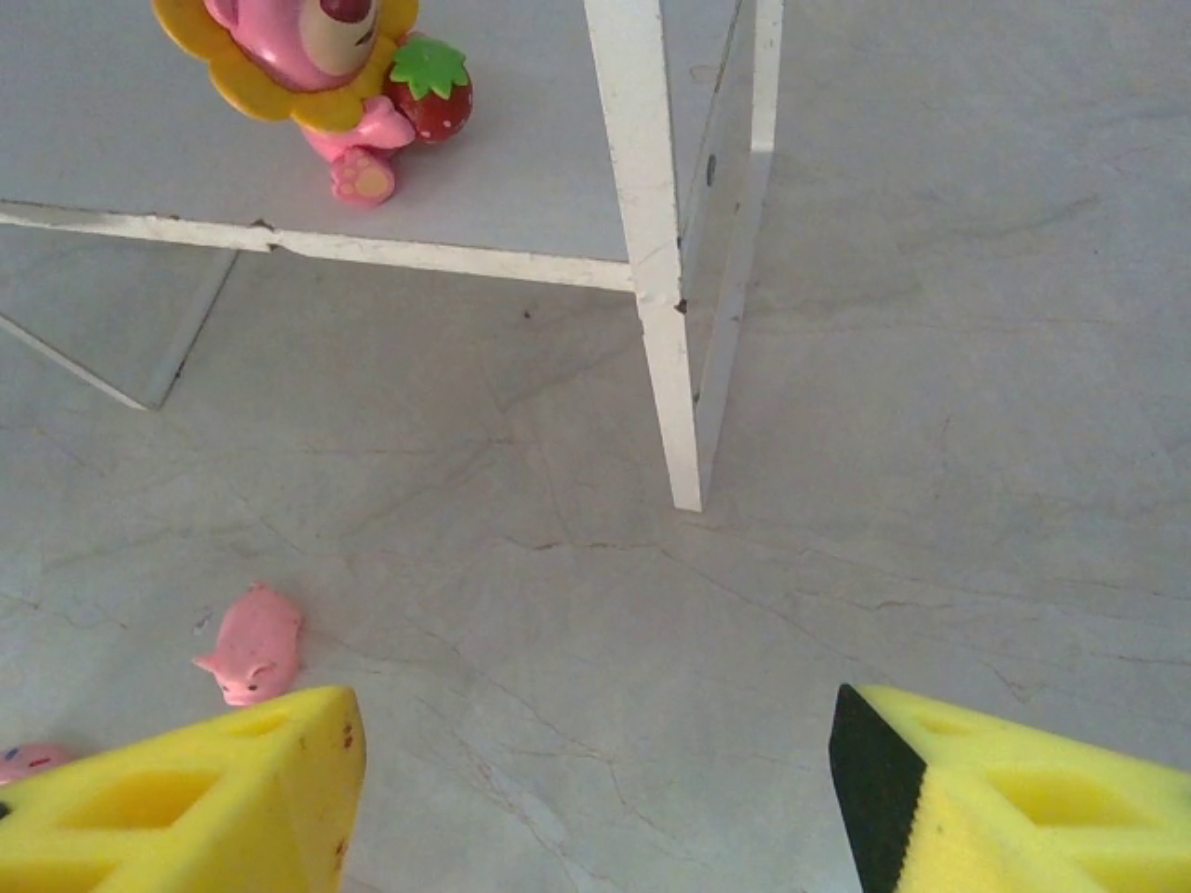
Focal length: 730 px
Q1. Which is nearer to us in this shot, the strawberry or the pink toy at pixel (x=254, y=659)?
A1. strawberry

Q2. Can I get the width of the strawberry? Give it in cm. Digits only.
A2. 1.8

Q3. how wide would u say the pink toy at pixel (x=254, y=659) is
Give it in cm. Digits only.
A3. 3.7

